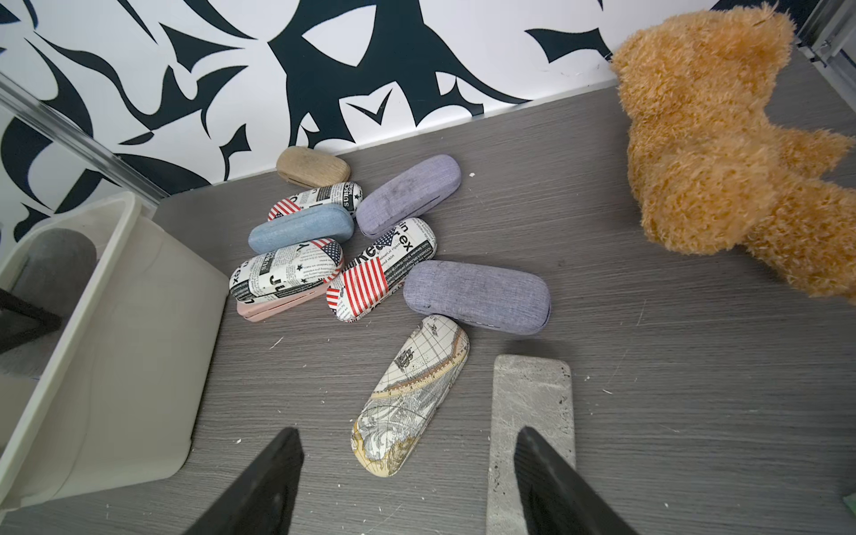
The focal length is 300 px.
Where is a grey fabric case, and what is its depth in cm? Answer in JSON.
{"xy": [495, 298], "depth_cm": 30.5}
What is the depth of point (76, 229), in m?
0.395
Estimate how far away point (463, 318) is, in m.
0.316
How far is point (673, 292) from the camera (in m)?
0.290
